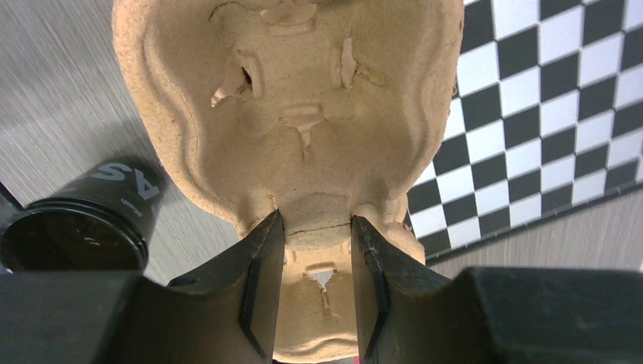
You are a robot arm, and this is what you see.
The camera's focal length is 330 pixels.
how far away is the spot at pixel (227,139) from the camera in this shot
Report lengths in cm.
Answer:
13.2 cm
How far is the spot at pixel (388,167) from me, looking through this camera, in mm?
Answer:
134 mm
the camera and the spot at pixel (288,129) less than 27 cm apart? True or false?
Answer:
true
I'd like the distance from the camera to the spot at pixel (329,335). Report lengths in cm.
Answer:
17.3 cm
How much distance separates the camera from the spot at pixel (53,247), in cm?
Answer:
24.4 cm
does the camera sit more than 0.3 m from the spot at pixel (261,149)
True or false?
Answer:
false
